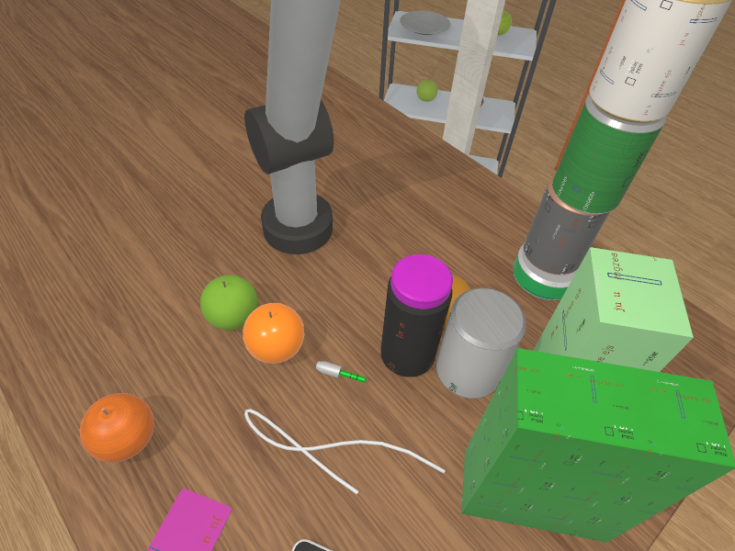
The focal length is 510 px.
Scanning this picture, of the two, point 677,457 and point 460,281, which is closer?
point 677,457

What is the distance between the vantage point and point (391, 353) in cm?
54.8

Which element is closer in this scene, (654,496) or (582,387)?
(582,387)

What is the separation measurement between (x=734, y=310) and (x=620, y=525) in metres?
1.71

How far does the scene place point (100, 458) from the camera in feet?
1.56

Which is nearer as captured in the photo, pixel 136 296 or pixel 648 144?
pixel 648 144

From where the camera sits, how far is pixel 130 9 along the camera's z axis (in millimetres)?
1122

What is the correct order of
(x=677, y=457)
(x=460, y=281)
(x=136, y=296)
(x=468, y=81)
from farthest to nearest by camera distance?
(x=468, y=81)
(x=136, y=296)
(x=460, y=281)
(x=677, y=457)

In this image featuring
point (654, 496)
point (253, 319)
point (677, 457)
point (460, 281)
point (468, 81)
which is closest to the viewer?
point (677, 457)

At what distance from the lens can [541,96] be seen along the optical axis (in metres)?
2.60

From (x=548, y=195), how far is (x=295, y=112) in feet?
0.96

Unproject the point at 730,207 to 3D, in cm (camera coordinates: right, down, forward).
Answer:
(150.7, -28.4, 212.3)

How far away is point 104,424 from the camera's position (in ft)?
1.54

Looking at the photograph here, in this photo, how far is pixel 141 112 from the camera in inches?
34.67

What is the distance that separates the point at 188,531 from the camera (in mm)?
469

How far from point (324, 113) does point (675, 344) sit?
40.9 centimetres

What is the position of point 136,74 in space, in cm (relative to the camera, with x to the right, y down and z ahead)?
(-43.1, -37.5, 95.6)

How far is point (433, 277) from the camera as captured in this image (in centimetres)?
48.2

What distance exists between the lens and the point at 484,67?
1.54m

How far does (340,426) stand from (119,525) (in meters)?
0.22

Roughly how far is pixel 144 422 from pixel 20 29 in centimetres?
98.6

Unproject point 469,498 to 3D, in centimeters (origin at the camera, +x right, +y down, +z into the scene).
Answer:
(9.1, 19.9, 45.7)

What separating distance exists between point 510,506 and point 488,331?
0.15 m
